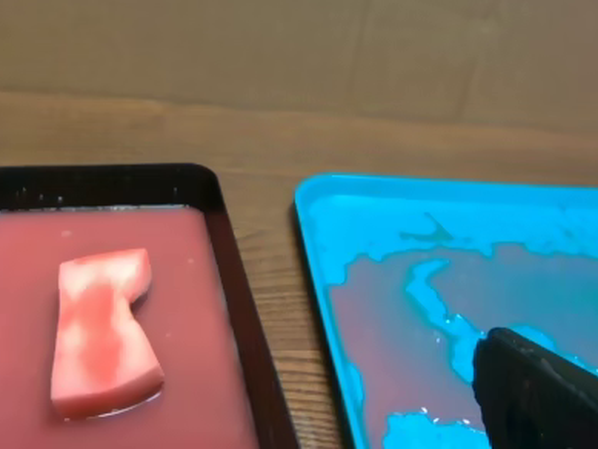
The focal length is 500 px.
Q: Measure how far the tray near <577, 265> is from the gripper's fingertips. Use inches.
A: 15.9 inches.
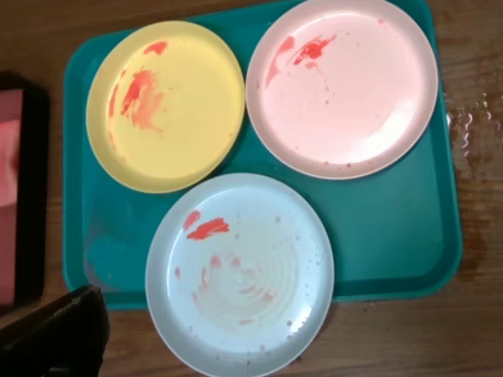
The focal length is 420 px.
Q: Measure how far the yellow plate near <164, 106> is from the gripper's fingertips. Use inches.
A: 15.9 inches.
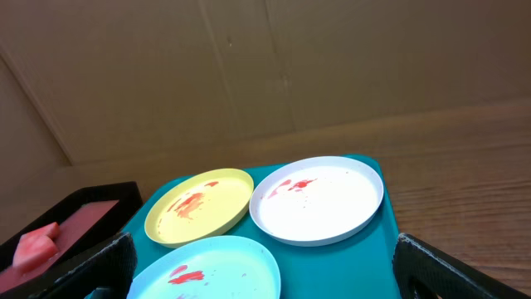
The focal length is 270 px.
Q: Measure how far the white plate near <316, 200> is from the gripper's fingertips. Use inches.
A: 12.0 inches.
